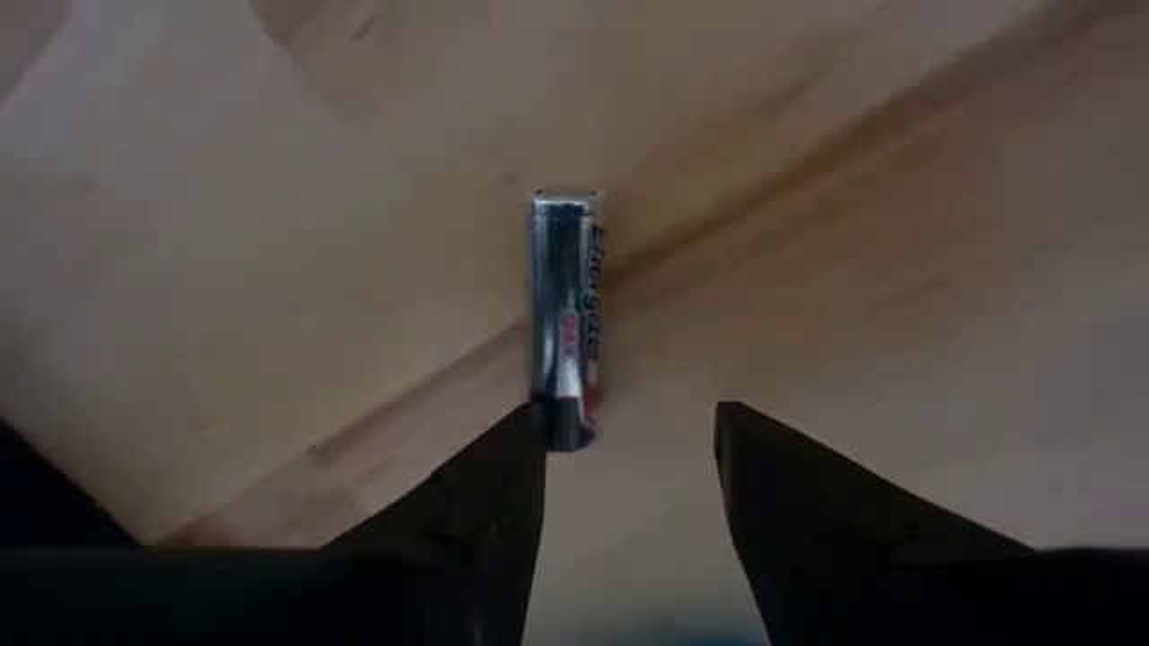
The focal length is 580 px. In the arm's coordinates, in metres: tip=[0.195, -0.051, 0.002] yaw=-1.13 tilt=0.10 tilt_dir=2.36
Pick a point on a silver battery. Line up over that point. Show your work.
Silver battery: pixel (566, 314)
Going straight down, the gripper lands at: (632, 401)
Offset right in the image ≈ -0.013 m
Offset up in the image ≈ 0.023 m
Image right, in the arm's axes = (cos(yaw), sin(yaw)) = (cos(-1.13), sin(-1.13)) = (0.427, -0.904)
Image up, in the arm's axes = (-sin(yaw), cos(yaw)) = (0.904, 0.427)
Move = offset right · image right + offset up · image up = -0.013 · (0.427, -0.904) + 0.023 · (0.904, 0.427) = (0.015, 0.022) m
Target = tip + move = (0.195, -0.051) + (0.015, 0.022) = (0.210, -0.029) m
Length of the move = √(0.015² + 0.022²) = 0.027 m
Already lined up (within 0.02 m)? 0.027 ≥ 0.02, so no
